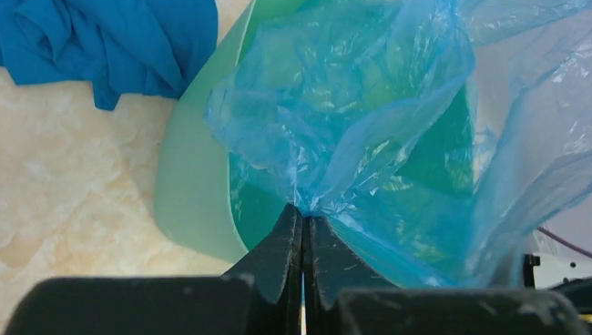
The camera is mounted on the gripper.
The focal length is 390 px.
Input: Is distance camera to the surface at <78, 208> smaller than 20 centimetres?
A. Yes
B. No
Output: B
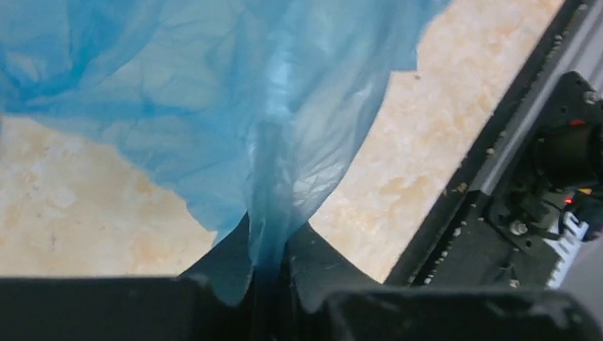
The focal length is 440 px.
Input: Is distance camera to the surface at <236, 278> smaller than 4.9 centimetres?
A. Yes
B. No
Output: B
